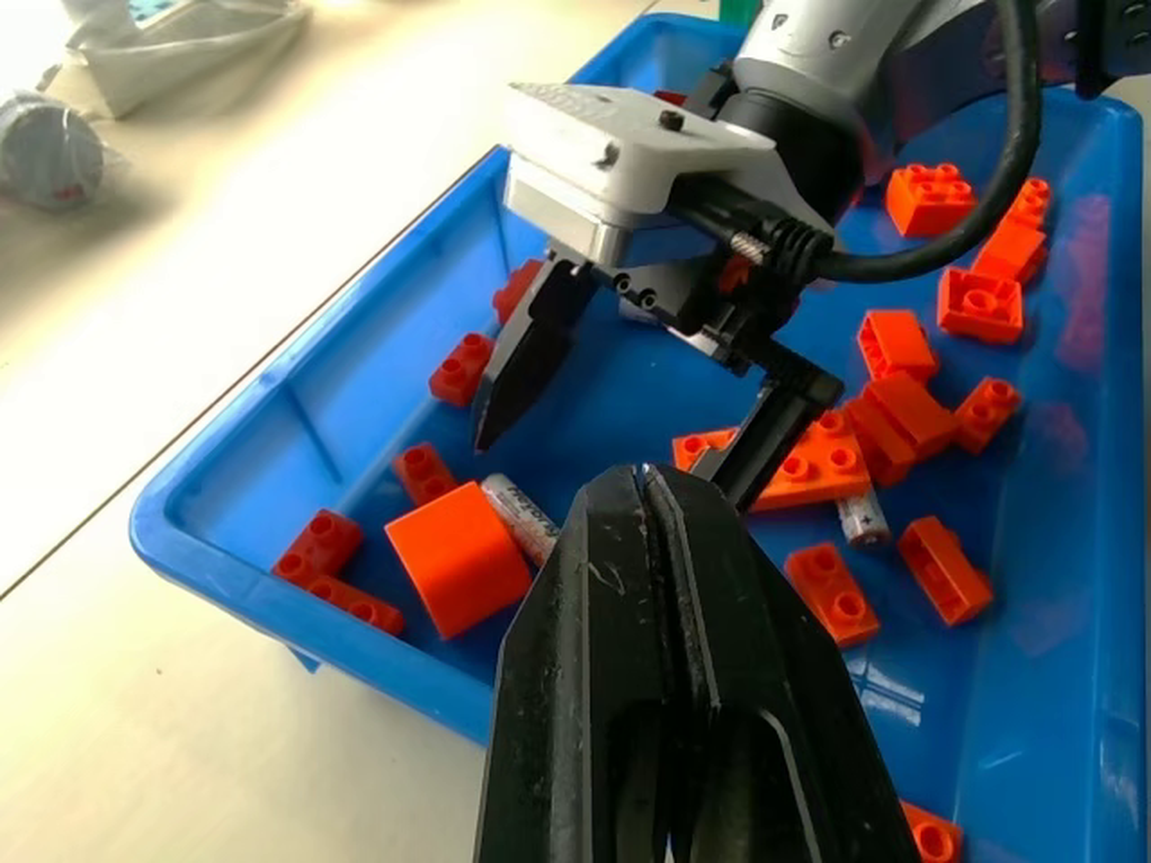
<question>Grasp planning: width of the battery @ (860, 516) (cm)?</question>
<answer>To fit around the battery @ (860, 516), the fingers should spread 1.3 cm.</answer>
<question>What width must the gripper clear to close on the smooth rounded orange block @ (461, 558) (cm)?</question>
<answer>Side to side, the width of the smooth rounded orange block @ (461, 558) is about 2.8 cm.</answer>
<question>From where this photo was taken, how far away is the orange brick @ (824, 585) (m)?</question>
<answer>The orange brick @ (824, 585) sits 0.207 m from the camera.</answer>
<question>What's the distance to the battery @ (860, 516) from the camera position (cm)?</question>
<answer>Seen from the camera, the battery @ (860, 516) lies at a depth of 21.6 cm.</answer>
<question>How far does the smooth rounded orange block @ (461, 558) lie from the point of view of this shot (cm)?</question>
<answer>From the lens, the smooth rounded orange block @ (461, 558) is about 19.2 cm away.</answer>
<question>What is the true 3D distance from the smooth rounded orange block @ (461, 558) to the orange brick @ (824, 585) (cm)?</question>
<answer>The straight-line distance between the smooth rounded orange block @ (461, 558) and the orange brick @ (824, 585) is 10.5 cm.</answer>
